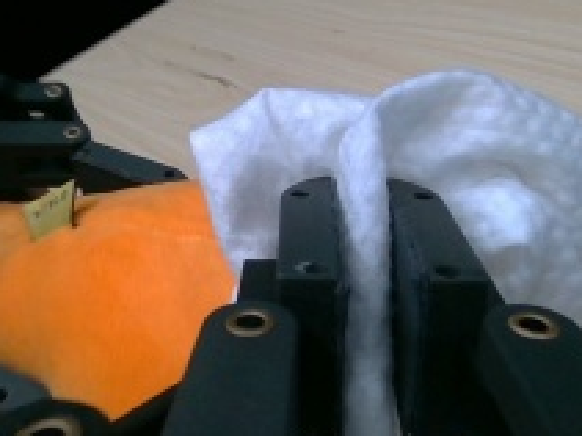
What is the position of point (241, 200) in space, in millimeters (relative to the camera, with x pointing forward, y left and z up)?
(112, 9, 3)

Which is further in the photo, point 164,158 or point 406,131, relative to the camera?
point 164,158

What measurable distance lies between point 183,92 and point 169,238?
12.08 inches

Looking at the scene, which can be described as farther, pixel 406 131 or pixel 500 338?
pixel 406 131

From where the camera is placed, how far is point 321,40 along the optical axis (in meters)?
0.411

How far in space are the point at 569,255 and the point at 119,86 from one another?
1.329 ft

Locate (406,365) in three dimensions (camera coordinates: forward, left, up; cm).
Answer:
(8.1, -1.5, -1.9)

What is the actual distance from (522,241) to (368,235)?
0.093 ft

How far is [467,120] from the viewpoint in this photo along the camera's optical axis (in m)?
0.106

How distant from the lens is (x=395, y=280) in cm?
8.7

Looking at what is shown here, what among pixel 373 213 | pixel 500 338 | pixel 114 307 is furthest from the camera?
pixel 114 307

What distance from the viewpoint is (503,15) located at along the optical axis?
36.3 centimetres

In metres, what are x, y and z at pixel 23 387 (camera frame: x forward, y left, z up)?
(0.121, 0.053, -0.034)

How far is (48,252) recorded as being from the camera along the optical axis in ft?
0.429

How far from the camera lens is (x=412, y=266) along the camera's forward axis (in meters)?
0.078

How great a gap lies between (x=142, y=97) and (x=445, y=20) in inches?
8.49

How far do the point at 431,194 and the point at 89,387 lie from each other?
6.7cm

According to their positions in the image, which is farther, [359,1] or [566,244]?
[359,1]

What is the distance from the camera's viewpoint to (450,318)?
2.89 inches

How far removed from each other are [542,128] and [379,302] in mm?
47

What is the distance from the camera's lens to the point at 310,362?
7.7 centimetres

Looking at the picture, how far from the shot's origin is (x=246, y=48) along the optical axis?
436mm

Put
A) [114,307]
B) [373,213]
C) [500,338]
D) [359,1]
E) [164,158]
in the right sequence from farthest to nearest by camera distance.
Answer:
[359,1] > [164,158] > [114,307] > [373,213] > [500,338]
